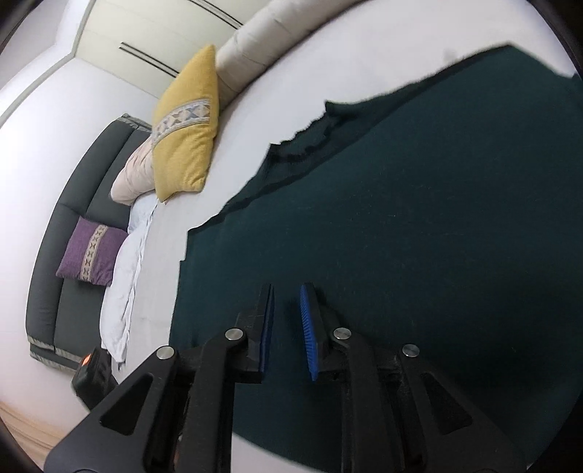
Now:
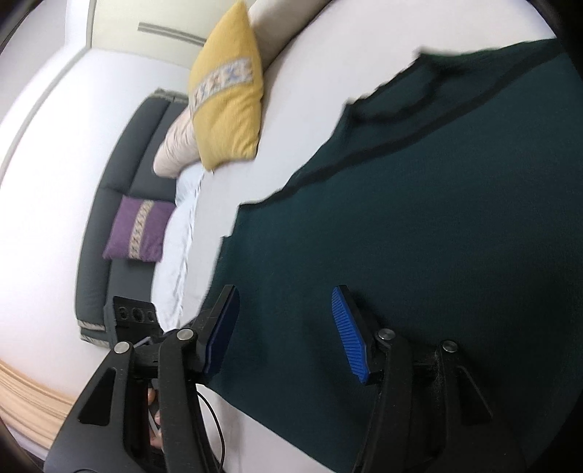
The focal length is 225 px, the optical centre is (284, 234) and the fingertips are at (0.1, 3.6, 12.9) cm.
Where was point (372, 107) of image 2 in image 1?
[286, 149]
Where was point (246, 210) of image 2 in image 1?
[192, 234]
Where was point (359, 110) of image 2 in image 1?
[277, 152]
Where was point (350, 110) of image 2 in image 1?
[271, 153]
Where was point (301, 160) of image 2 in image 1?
[234, 193]
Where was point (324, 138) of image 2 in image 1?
[252, 176]
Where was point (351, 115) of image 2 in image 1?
[270, 157]
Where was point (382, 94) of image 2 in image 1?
[297, 138]
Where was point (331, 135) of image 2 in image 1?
[256, 172]
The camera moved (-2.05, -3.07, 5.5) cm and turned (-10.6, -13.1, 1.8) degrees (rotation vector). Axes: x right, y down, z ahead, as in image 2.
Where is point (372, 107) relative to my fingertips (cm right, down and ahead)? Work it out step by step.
In image 1: (286, 149)
Lens distortion: too large to triangulate
Estimated depth ≈ 14.9 cm
Right of the camera ≈ 7.0 cm
Down from the camera ≈ -10.2 cm
From the fingertips = (right, down, depth) − fingertips = (7.0, -10.2, 14.9) − (0.1, 3.6, 12.9) = (6.9, -13.8, 2.0) cm
Would closing now pinch that exact spot? no
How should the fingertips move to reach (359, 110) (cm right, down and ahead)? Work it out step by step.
In image 1: (277, 152)
Lens distortion: too large to triangulate
Estimated depth ≈ 16.1 cm
Right of the camera ≈ 6.3 cm
Down from the camera ≈ -10.4 cm
From the fingertips = (right, down, depth) − fingertips = (6.3, -10.4, 16.1) − (0.1, 3.6, 12.9) = (6.2, -14.0, 3.2) cm
Would closing now pinch that exact spot? no
